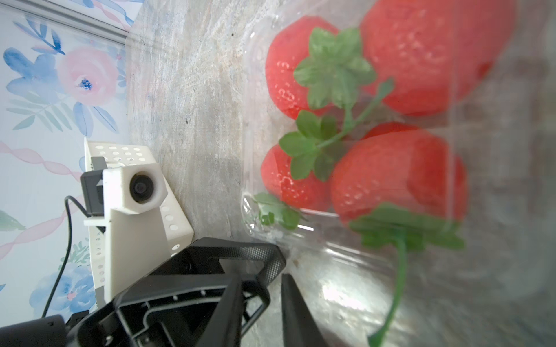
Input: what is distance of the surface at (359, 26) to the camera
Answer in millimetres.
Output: 62 millimetres
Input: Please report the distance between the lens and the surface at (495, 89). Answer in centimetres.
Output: 6.5 centimetres
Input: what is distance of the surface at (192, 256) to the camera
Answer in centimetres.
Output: 15.7 centimetres
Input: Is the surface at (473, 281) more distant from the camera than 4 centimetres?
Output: yes
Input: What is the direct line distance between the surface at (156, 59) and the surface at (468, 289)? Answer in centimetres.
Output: 42.4 centimetres
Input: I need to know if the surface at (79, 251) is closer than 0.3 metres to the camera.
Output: no
